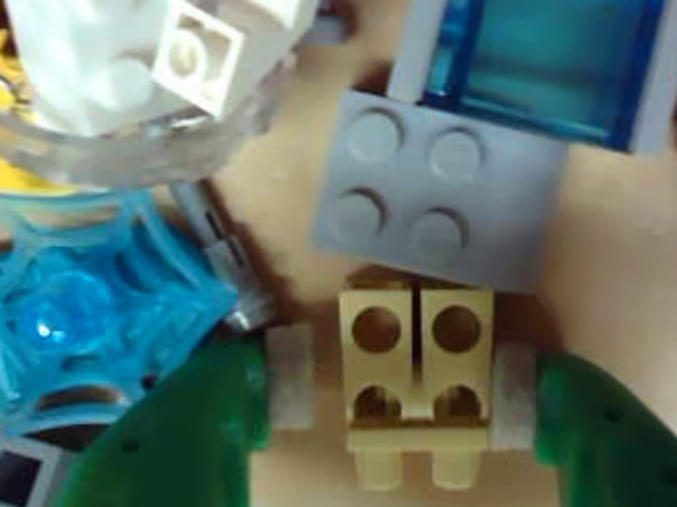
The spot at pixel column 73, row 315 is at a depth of 0.127 metres.
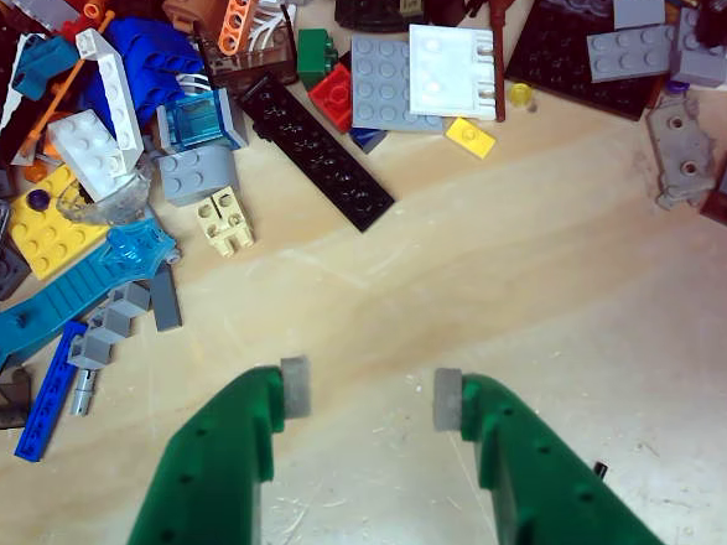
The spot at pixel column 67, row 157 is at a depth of 0.183 metres.
